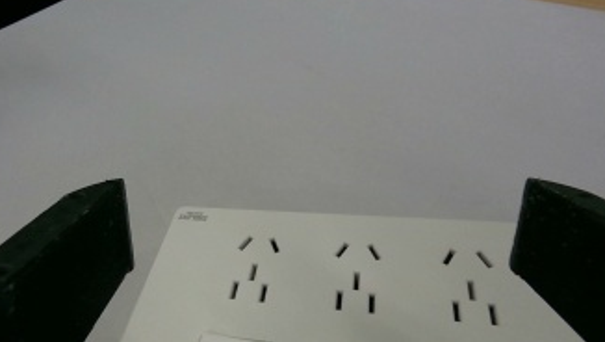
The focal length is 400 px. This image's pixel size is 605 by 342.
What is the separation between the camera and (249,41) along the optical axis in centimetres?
36.2

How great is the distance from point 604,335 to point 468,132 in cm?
19.0

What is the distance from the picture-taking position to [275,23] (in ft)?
1.25

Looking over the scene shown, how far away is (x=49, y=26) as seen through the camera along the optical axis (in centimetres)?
44.4

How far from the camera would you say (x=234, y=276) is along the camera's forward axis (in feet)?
0.57

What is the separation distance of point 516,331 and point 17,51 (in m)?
0.50

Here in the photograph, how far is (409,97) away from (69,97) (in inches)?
10.90

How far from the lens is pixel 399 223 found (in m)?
0.18

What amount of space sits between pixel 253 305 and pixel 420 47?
0.813ft

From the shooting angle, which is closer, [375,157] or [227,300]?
[227,300]

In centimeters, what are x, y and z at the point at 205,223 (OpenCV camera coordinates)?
(-4.8, 2.6, 19.5)

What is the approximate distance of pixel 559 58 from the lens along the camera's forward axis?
11.50 inches

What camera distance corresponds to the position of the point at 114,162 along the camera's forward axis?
10.59 inches

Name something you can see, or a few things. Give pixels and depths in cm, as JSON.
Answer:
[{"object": "strip", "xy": [355, 315], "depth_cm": 15.7}]

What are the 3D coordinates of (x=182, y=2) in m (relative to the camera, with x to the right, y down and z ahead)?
(-0.135, -0.189, 0.444)

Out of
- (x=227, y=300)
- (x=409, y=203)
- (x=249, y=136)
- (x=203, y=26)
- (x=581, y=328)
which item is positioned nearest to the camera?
(x=581, y=328)

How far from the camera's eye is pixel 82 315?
72 mm

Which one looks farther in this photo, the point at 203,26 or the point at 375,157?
the point at 203,26
